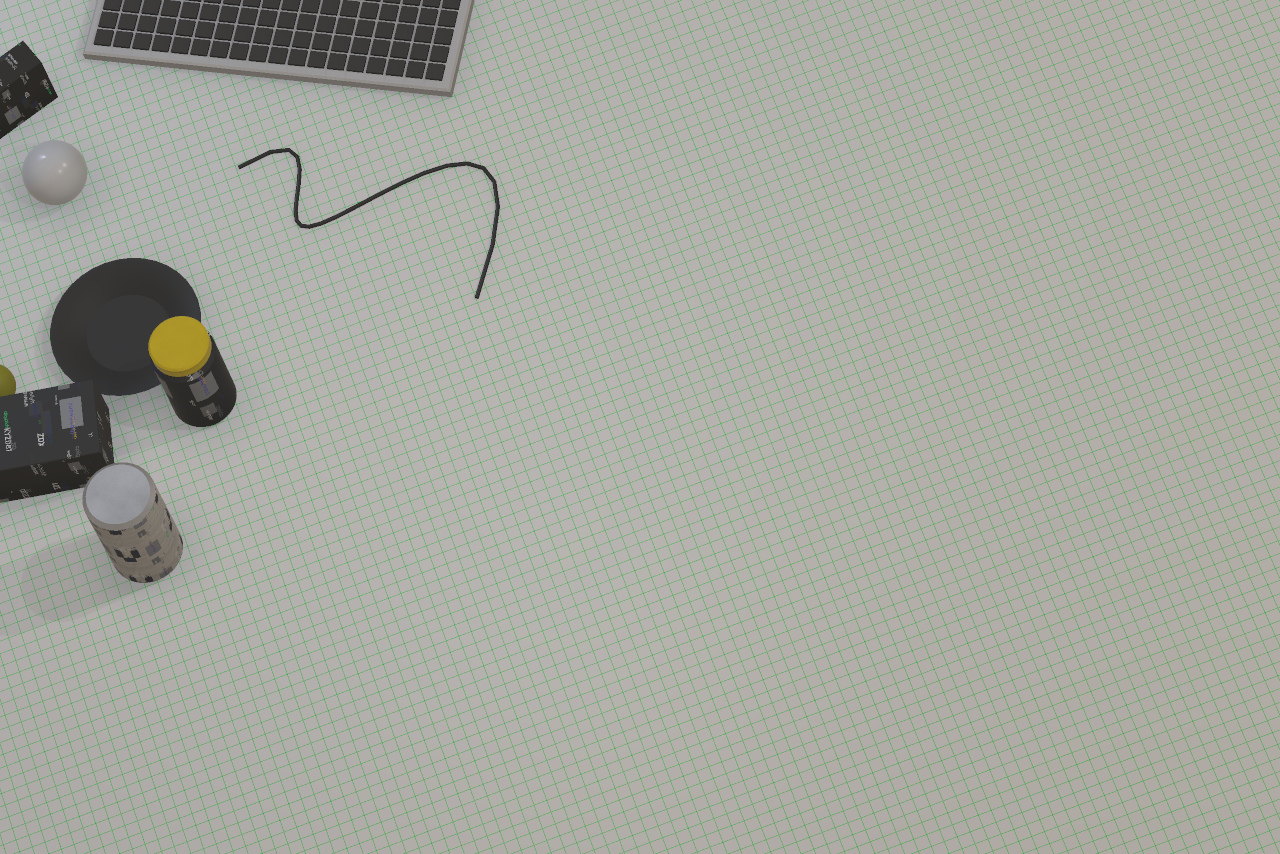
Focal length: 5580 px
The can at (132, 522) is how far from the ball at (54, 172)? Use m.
0.41

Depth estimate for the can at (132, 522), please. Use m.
4.90

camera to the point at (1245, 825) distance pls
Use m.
4.76

